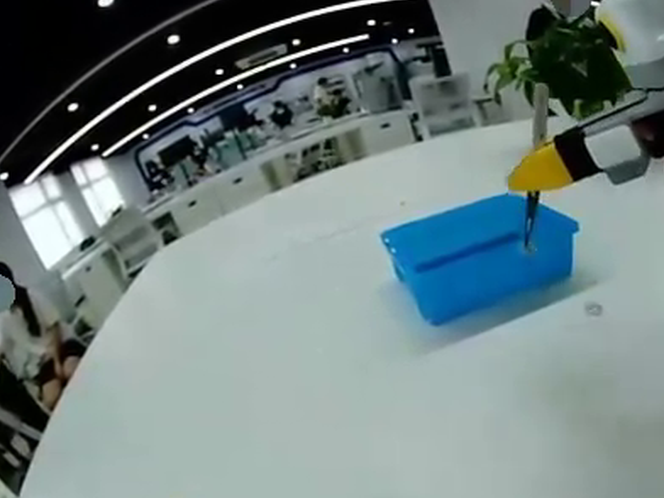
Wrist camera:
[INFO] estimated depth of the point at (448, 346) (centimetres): 26.4
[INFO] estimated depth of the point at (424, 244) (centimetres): 37.3
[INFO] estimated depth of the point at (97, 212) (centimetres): 480.3
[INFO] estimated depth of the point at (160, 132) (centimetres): 504.7
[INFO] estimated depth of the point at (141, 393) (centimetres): 36.6
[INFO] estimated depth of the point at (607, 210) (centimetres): 37.4
